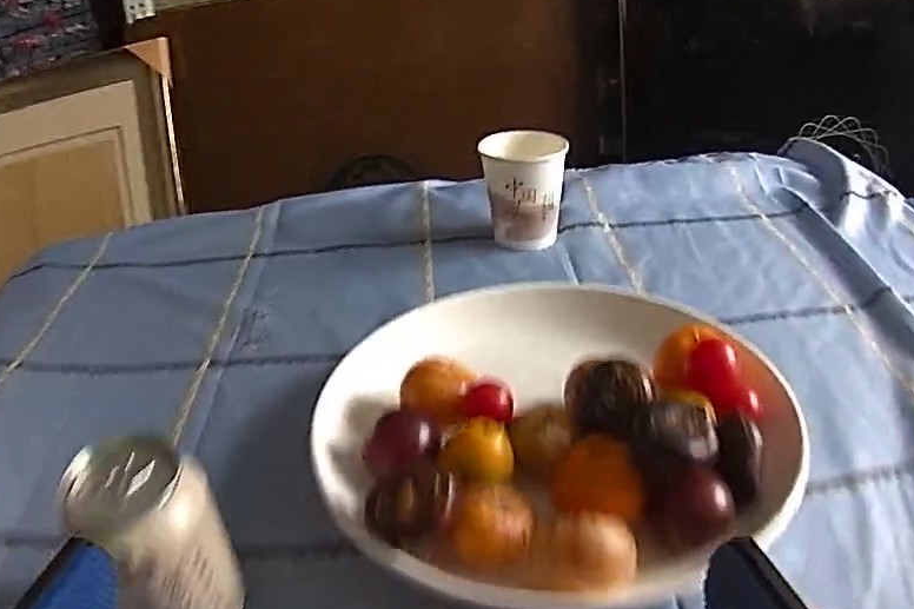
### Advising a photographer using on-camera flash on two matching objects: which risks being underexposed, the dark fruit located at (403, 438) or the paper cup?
the paper cup

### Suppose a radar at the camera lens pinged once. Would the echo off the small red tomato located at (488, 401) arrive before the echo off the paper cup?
yes

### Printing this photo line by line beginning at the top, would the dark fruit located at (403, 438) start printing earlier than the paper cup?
no

